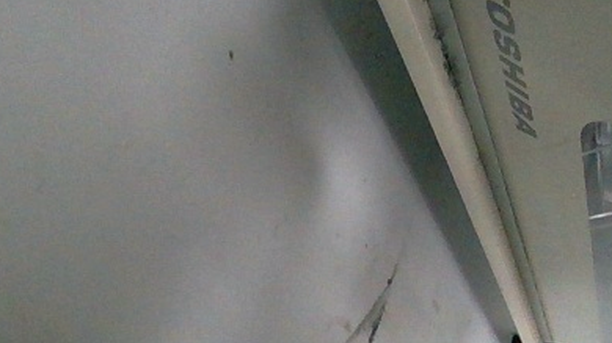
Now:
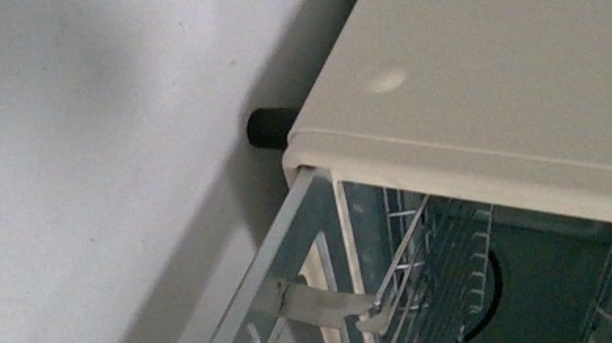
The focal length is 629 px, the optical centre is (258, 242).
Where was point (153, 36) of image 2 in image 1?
out of view
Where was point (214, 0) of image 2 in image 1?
out of view
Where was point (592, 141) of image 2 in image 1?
out of view
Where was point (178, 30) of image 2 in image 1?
out of view
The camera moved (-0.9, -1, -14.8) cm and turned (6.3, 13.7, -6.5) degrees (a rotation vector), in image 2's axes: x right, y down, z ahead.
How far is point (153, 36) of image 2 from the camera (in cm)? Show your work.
Same point in image 1: out of view, so can't triangulate
Depth ≈ 21.5 cm
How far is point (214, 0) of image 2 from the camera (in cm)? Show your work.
Same point in image 1: out of view, so can't triangulate
Depth ≈ 24.3 cm
